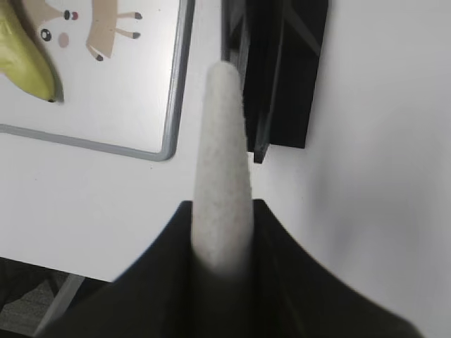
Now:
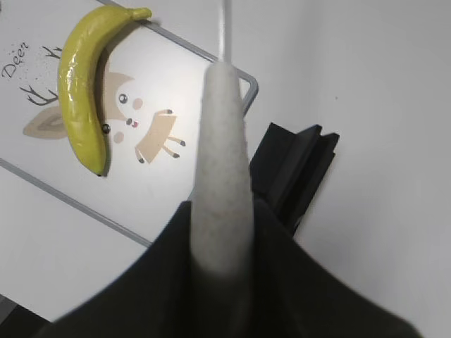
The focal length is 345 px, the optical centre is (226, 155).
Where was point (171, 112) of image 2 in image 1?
out of view
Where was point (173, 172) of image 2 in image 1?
[140, 58]
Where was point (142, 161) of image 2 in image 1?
[101, 58]
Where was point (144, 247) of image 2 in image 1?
[143, 161]
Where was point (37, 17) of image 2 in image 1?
out of view
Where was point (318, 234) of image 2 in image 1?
[348, 69]
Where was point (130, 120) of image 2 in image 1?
[66, 12]
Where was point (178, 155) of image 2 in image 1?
[139, 34]
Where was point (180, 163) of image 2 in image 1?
[144, 41]
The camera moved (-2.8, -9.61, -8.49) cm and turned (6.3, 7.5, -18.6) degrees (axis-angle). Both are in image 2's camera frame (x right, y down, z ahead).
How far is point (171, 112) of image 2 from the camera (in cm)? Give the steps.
Same point in image 1: out of view, so can't triangulate
Estimated depth ≈ 38.1 cm
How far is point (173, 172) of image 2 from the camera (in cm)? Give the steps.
Same point in image 1: (140, 58)
Lens distortion: small
Corrected for the turn = (140, 58) rotated by (-6.3, -7.5, 18.6) degrees = (124, 65)
Disparity in y = 65 - 172 = -107 px
Pixels from centre = 65 - 155 = -90 px
Depth = (focal length × move down - pixels from centre × move ahead) / disparity = (345 × (-9.61) - (-90) × (-8.49)) / (-107) = (-3315.45 - 764.1) / (-107) = -4079.55 / (-107) = 38.1 cm
